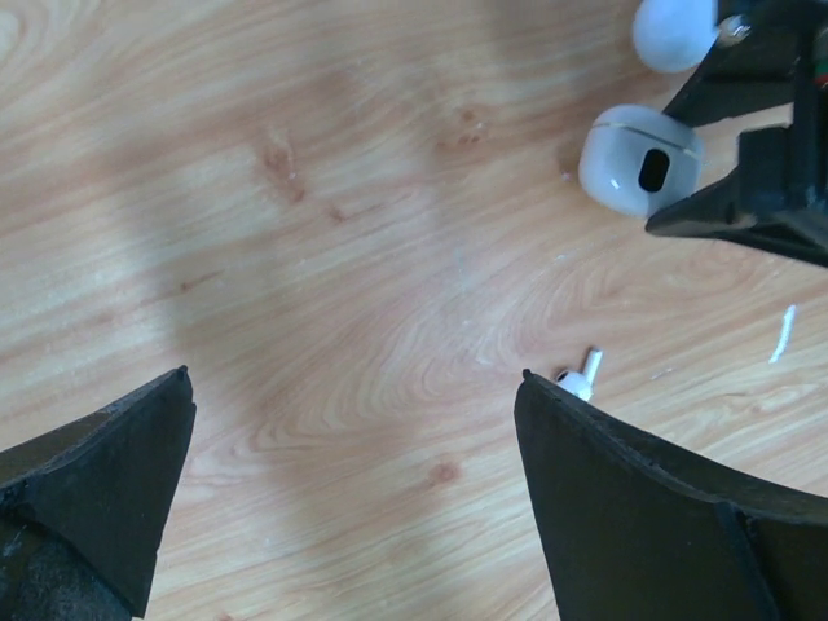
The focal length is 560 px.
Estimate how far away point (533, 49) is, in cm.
26.6
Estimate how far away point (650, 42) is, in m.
0.259
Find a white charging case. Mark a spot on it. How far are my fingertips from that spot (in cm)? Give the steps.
Where the fingertips would meet: pixel (354, 381), depth: about 14.9 cm
White charging case: pixel (641, 164), depth: about 23.8 cm
Forward = object depth - fingertip depth = 23.8 - 14.9 = 8.9 cm
Right of the fingertips: about 12.2 cm
Down from the fingertips: about -8.2 cm
Straight-line distance = sqrt(forward^2 + right^2 + down^2) = sqrt(8.9^2 + 12.2^2 + (-8.2)^2) = 17.2 cm
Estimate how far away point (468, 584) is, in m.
0.301
